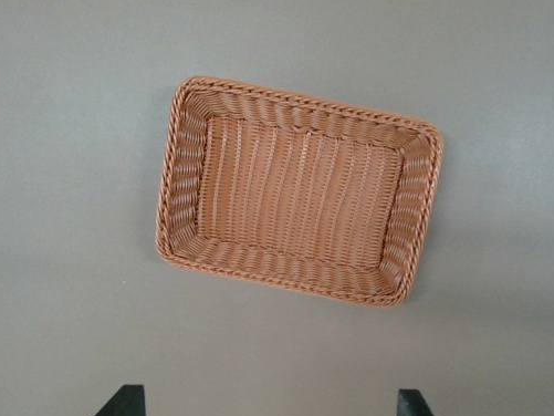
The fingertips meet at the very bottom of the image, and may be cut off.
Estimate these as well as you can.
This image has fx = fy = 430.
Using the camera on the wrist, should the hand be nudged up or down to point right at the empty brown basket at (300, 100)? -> Up.
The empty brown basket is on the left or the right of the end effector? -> Right.
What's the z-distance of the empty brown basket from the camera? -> Around 529 millimetres.
